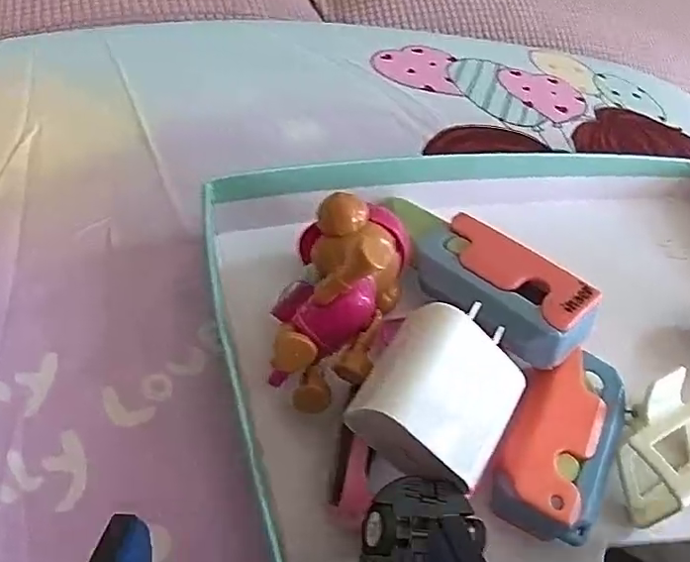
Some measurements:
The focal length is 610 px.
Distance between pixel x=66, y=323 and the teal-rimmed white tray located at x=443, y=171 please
Straight line: 17.0 centimeters.
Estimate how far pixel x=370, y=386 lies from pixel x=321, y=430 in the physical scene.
Somewhere around 4.2 centimeters.
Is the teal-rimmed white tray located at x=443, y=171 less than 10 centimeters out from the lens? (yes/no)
No.
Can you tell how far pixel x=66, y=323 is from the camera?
21.4 centimeters or so.
